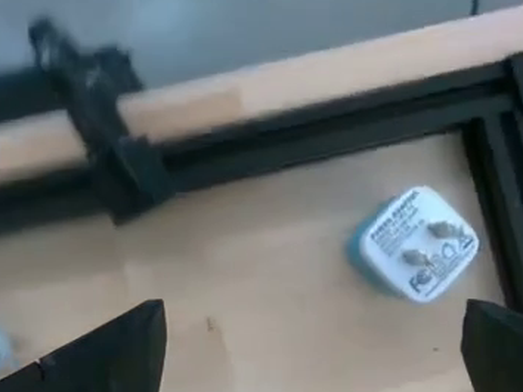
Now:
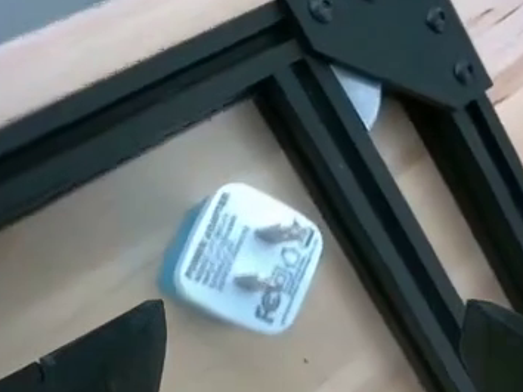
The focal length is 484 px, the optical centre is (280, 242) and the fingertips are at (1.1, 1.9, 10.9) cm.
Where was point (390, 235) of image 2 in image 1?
out of view
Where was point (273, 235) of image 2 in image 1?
[440, 230]
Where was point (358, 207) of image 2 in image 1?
[519, 237]
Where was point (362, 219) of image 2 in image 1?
[520, 248]
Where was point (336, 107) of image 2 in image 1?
out of view
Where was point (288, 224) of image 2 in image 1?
[455, 226]
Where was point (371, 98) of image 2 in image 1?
out of view
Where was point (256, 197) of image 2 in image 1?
[438, 201]
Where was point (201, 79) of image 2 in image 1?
[421, 109]
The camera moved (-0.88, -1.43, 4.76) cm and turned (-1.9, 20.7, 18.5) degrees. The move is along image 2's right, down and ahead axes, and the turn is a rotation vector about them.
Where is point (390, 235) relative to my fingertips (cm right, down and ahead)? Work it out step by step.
Same point in image 1: out of view, so can't triangulate
Depth by eye ≈ 16.3 cm
Right of the camera = (x − centre x) × depth / focal length = (390 − 280) × 16.3 / 484 = 3.7 cm
Down from the camera = (y − centre y) × depth / focal length = (235 − 242) × 16.3 / 484 = -0.2 cm
From the fingertips = (right, down, depth) − fingertips = (3.7, -0.2, 16.3) − (1.1, 1.9, 10.9) = (2.6, -2.1, 5.4) cm
Between the fingers? no
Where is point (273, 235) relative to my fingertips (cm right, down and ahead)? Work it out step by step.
Same point in image 1: (440, 230)
Lens distortion: small
Corrected for the turn = (440, 230) rotated by (1.9, -20.7, -18.5) degrees = (249, 194)
Disparity in y = 194 − 235 = -41 px
Pixels from centre = 194 − 242 = -48 px
Depth = (focal length × move down − pixels from centre × move ahead) / disparity = (484 × (-1.43) − (-48) × 4.76) / (-41) = (-692.12 − (-228.48)) / (-41) = -463.64 / (-41) = 11.3 cm
Right of the camera = (x − centre x) × depth / focal length = (273 − 280) × 11.3 / 484 = -0.2 cm
Down from the camera = (y − centre y) × depth / focal length = (235 − 242) × 11.3 / 484 = -0.2 cm
From the fingertips = (right, down, depth) − fingertips = (-0.2, -0.2, 11.3) − (1.1, 1.9, 10.9) = (-1.3, -2.1, 0.4) cm
Between the fingers? maybe
